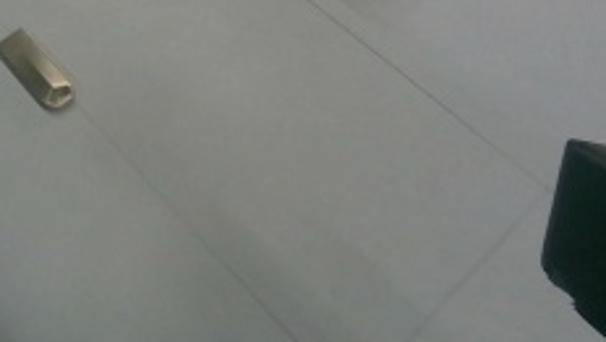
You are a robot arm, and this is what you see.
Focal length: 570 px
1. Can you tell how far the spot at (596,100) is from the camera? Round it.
Estimated at 0.21 m.
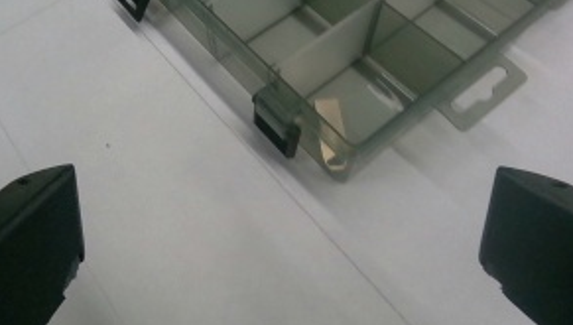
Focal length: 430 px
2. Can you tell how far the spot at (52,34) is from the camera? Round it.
Estimated at 0.24 m.
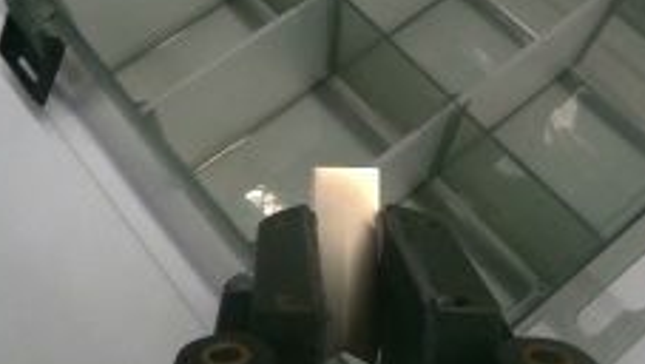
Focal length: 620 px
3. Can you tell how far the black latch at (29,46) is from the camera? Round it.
Estimated at 0.19 m.
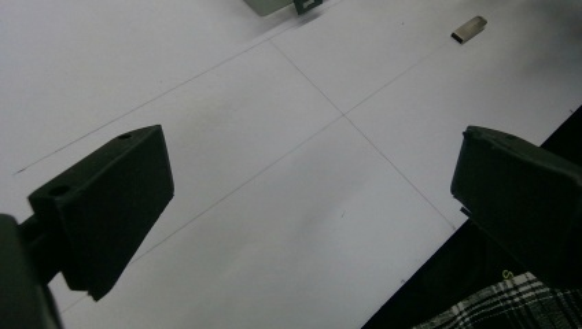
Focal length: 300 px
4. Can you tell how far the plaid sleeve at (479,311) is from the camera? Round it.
Estimated at 0.17 m.
